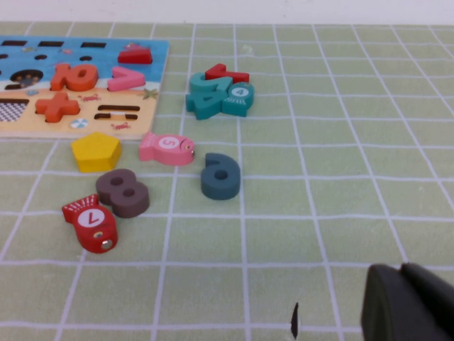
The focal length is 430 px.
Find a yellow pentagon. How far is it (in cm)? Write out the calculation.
Pixel: (96, 150)
Edge pixels: (74, 159), (120, 146)
Apparent size = sqrt((120 - 74)^2 + (159 - 146)^2) = 48 px
Real size ≈ 4.2 cm
Depth = focal length * real size / apparent size = 430 * 4.2 / 48 = 37.6 cm
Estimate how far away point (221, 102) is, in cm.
45.6
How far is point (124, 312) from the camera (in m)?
0.287
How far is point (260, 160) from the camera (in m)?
0.409
